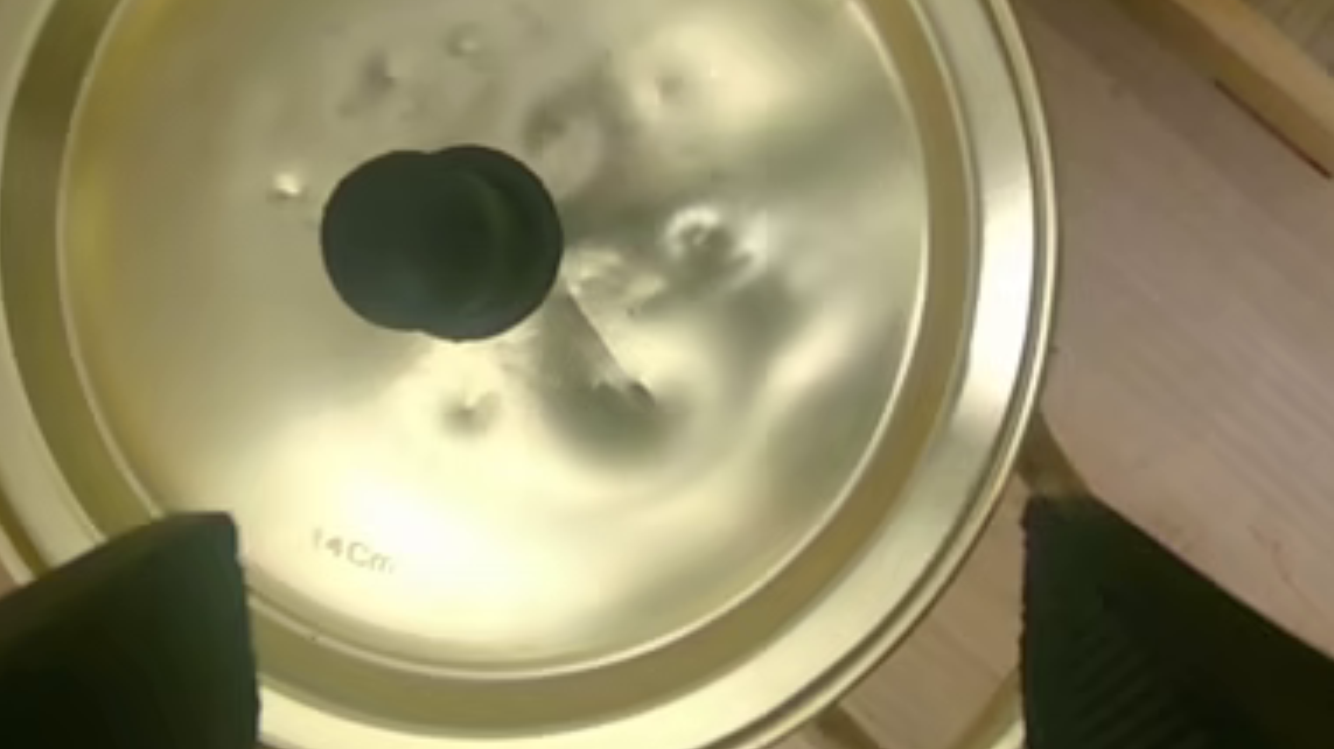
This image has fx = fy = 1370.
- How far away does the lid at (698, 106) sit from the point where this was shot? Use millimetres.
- around 199 millimetres
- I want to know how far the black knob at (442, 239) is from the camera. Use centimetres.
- around 17.3 centimetres
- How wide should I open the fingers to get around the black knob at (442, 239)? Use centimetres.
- around 3.3 centimetres
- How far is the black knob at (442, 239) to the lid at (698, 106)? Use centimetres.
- around 4.4 centimetres
